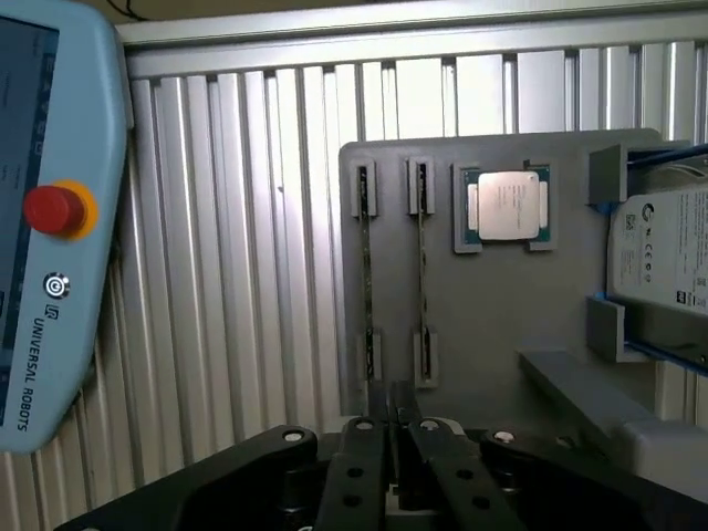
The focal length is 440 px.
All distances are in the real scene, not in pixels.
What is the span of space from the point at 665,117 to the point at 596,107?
0.04m

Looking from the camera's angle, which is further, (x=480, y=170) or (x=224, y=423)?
(x=224, y=423)

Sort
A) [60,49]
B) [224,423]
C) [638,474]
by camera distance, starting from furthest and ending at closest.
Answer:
[224,423], [60,49], [638,474]

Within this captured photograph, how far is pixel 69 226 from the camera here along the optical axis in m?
0.26

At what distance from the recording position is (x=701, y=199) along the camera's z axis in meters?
0.20

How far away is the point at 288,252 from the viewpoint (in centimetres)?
30.4

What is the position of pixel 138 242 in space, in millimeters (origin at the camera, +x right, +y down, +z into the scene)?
(-153, -20, 309)

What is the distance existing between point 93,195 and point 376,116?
7.38 inches

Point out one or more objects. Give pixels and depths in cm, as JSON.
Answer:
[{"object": "grey fixture", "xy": [498, 321], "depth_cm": 29.1}, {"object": "red stop button", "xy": [54, 209], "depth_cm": 25.1}]

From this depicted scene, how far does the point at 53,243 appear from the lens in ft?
0.89

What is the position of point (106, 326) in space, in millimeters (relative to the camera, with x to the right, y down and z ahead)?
(-181, 41, 318)

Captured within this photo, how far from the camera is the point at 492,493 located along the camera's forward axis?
0.08 metres

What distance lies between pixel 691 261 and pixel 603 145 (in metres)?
0.10

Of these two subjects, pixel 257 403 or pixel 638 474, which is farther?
pixel 257 403

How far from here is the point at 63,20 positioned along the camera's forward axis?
0.26 metres

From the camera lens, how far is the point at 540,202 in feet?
0.89

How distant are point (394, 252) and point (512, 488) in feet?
0.66

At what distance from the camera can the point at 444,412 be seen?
0.979 feet
